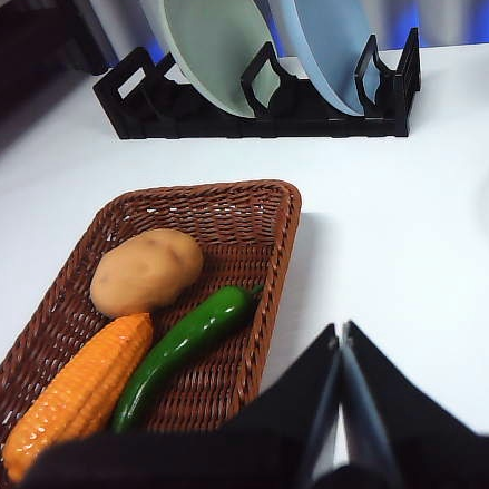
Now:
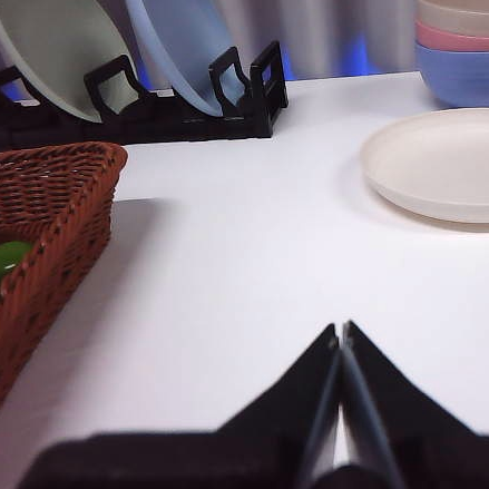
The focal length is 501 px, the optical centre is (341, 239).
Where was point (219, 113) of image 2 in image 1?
[361, 113]
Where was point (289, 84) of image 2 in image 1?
[419, 51]
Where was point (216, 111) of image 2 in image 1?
[358, 113]
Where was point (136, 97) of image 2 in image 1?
[278, 82]
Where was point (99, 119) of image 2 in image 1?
[253, 115]
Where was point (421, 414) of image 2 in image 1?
on the gripper
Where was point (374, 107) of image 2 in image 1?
out of view
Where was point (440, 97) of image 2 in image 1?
out of view
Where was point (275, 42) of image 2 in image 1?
[414, 31]
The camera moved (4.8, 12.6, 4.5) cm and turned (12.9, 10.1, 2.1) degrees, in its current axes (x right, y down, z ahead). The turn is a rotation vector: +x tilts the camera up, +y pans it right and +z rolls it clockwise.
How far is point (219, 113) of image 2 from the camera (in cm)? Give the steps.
In image 1: (361, 113)
Lens distortion: small
With the camera's turn undone = (361, 113) rotated by (-12.9, -10.1, -2.1) degrees = (270, 229)
Shift in y = 229 - 113 = 116 px
Pixels from centre = 229 - 239 = -10 px
Depth = (focal length · move down - pixels from centre · move ahead) / shift = (501 · 12.6 - (-10) · 4.5) / 116 = (6312.6 - (-45)) / 116 = 6357.6 / 116 = 54.8 cm
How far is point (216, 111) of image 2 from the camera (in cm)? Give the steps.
In image 1: (358, 113)
Lens distortion: small
With the camera's turn undone = (358, 113) rotated by (-12.9, -10.1, -2.1) degrees = (267, 229)
Shift in y = 229 - 111 = 118 px
Pixels from centre = 229 - 239 = -10 px
Depth = (focal length · move down - pixels from centre · move ahead) / shift = (501 · 12.6 - (-10) · 4.5) / 118 = (6312.6 - (-45)) / 118 = 6357.6 / 118 = 53.9 cm
